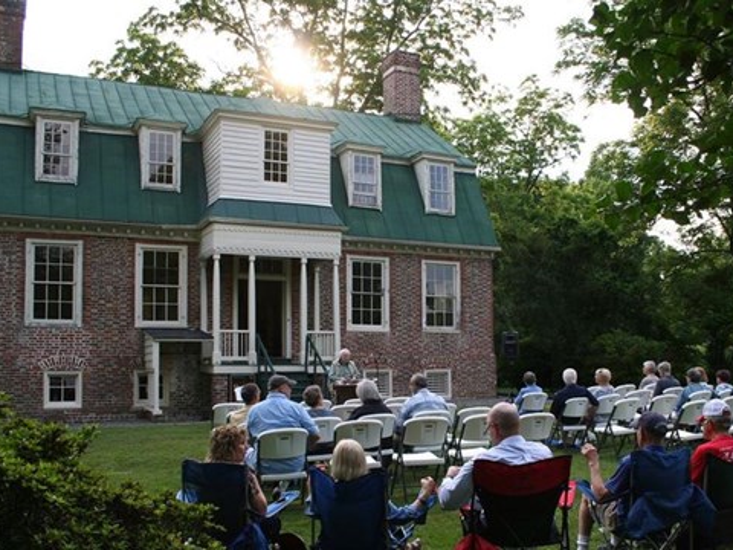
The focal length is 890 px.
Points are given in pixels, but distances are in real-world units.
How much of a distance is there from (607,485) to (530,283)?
2136 centimetres

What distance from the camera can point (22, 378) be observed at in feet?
58.8

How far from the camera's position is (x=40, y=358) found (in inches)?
713

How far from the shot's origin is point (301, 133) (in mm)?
20512

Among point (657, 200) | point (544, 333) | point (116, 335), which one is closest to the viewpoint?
point (657, 200)

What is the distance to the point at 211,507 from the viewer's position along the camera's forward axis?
4344 mm

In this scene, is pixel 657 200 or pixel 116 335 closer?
pixel 657 200

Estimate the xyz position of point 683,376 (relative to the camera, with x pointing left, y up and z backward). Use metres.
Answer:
(-9.29, -2.98, -25.77)

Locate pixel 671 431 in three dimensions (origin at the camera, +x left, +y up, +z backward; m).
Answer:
(-3.57, -1.84, -10.31)

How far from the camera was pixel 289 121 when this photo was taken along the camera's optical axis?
2029 centimetres

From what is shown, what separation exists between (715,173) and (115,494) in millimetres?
3085

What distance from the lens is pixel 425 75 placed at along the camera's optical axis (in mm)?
31188

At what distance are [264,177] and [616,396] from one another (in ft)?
35.1

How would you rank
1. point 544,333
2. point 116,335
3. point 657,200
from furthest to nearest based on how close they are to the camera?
1. point 544,333
2. point 116,335
3. point 657,200

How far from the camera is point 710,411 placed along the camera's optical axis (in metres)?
6.17

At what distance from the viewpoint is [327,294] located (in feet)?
68.6

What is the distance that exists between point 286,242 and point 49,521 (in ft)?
52.2

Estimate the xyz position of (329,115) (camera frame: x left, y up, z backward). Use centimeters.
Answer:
(101, 434, -2435)

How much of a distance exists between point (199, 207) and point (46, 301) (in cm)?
376

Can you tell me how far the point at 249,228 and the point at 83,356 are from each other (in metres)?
4.26

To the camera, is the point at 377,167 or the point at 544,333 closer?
the point at 377,167

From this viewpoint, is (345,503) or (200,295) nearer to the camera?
(345,503)

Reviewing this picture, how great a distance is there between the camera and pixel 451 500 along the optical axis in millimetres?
5314
